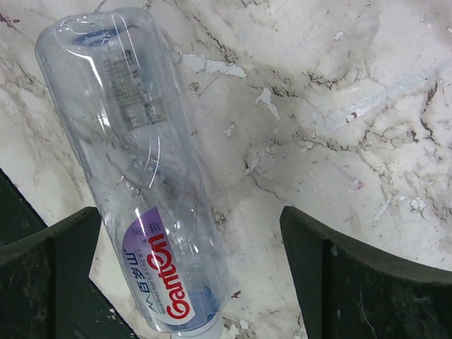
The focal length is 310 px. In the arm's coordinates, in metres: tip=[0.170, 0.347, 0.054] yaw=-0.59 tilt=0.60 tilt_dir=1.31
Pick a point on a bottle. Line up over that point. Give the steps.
Bottle: at (104, 64)
Where the gripper would land: (188, 212)
Offset right in the image ≈ -0.040 m
Offset up in the image ≈ 0.067 m
Image right, in the arm's axes = (cos(yaw), sin(yaw)) = (cos(-0.59), sin(-0.59)) = (0.831, -0.556)
Image up, in the arm's axes = (-sin(yaw), cos(yaw)) = (0.556, 0.831)
Move = offset right × image right + offset up × image up = -0.040 × (0.831, -0.556) + 0.067 × (0.556, 0.831) = (0.004, 0.078) m
New position = tip + move = (0.170, 0.347) + (0.004, 0.078) = (0.174, 0.425) m
Length of the move = √(0.004² + 0.078²) = 0.078 m
Lined up before moving (within 0.02 m)? 0.078 ≥ 0.02, so no
